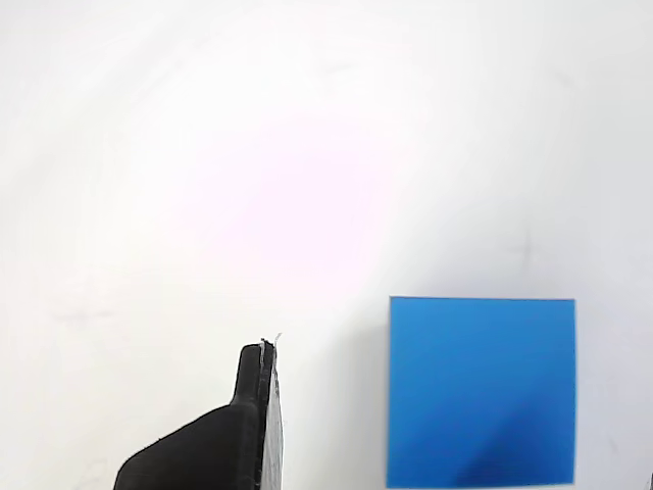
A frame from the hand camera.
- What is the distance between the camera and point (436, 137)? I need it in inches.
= 9.4
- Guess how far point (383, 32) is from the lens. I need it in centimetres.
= 24.9
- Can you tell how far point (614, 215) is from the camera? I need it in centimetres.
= 22.9
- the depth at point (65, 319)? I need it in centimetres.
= 22.6
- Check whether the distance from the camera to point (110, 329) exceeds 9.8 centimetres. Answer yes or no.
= yes
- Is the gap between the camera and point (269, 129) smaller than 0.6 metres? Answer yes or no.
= yes
